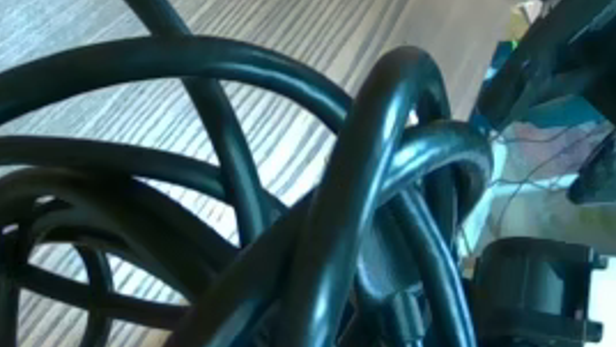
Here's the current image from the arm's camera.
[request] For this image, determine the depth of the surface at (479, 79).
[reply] Maybe 30.7 inches.
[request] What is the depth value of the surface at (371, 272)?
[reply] Depth: 4.4 inches.
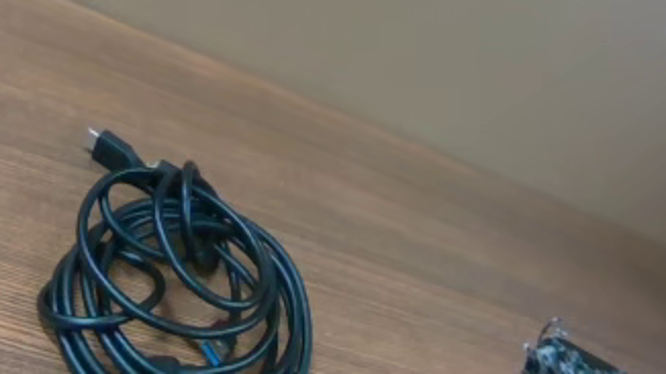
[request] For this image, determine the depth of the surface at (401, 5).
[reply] Maybe 24.6 inches.
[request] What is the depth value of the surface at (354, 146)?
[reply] Depth: 24.6 inches.
